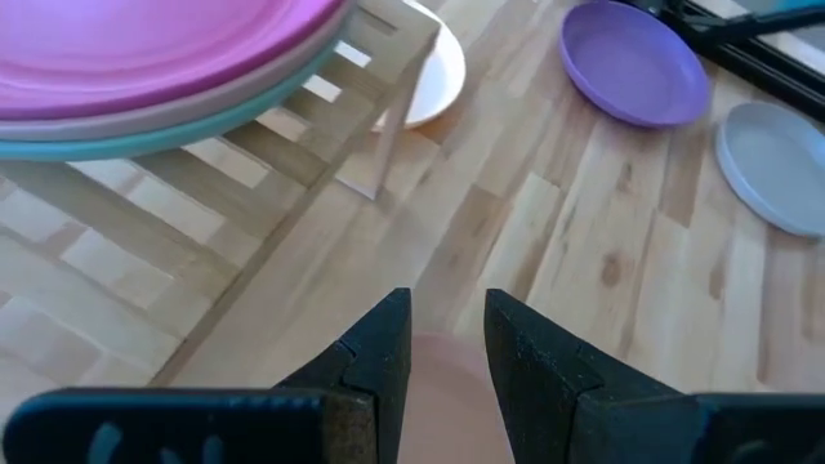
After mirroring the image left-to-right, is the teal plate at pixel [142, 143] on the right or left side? right
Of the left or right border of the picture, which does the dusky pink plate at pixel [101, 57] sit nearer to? left
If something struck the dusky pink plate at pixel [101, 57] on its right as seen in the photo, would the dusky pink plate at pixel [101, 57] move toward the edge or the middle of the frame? the edge
